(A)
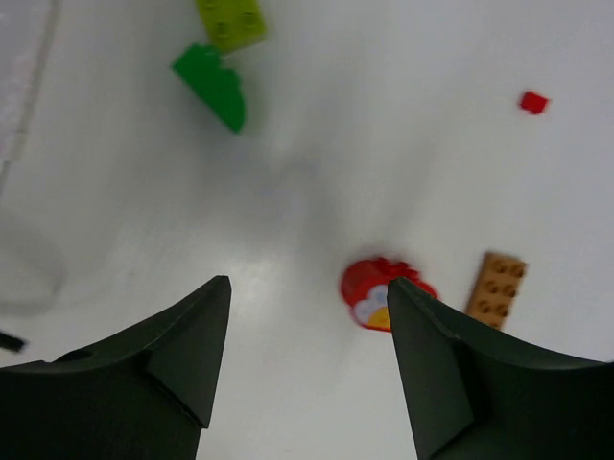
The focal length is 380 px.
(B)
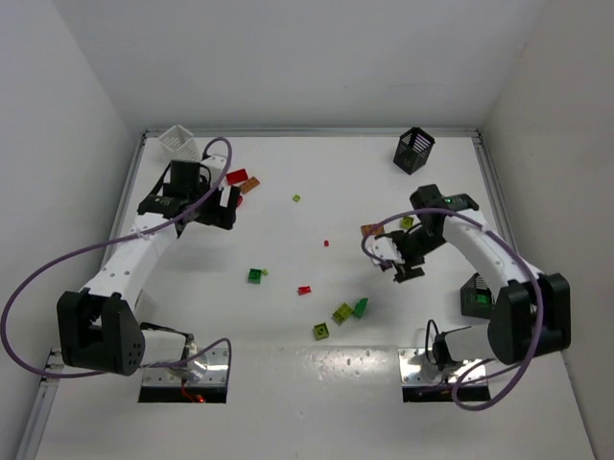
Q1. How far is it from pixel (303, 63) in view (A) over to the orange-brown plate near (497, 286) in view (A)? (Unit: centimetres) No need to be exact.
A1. 21 cm

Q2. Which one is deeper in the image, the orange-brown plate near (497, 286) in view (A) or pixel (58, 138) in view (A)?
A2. the orange-brown plate near (497, 286) in view (A)

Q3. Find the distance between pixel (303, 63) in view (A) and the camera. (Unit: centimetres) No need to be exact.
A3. 23 cm

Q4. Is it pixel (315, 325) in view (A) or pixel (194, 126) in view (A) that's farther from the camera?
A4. pixel (315, 325) in view (A)

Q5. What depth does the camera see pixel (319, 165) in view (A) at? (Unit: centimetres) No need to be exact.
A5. 24 cm

